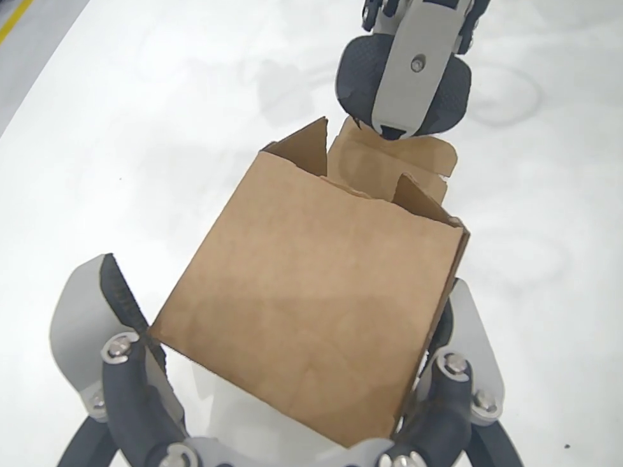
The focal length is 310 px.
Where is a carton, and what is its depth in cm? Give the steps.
Location: (310, 281)
Edge pixels: (220, 216), (428, 343)
Size in the image = sqrt((428 - 220)**2 + (343 - 216)**2) = 244 px
Actual size ~ 8.0 cm
Distance from the camera = focal length * actual size / size in the image = 310 * 8.0 / 244 = 10.2 cm
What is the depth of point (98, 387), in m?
0.080
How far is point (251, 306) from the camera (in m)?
0.093
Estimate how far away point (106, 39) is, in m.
0.276
